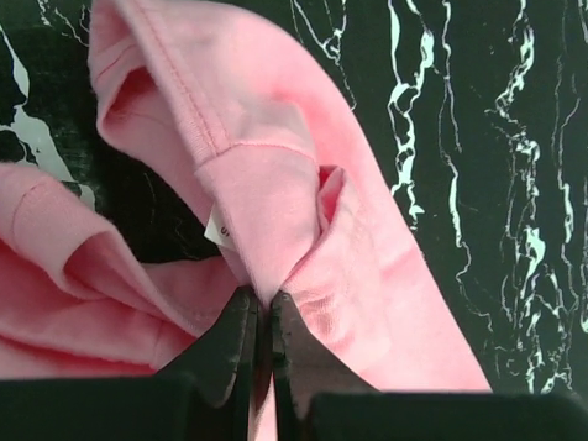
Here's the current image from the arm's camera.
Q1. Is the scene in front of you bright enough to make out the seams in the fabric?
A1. Yes, the scene is lit well enough that the seams are visible.

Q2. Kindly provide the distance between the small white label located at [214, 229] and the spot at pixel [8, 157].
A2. Approximately 0.086 metres.

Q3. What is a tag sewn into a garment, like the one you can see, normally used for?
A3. Showing size or care information

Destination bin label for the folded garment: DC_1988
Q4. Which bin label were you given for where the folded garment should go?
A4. The folded garment should go to the bin labelled DC_1988.

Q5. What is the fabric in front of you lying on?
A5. It is lying on a dark surface with white, marble-like veins.

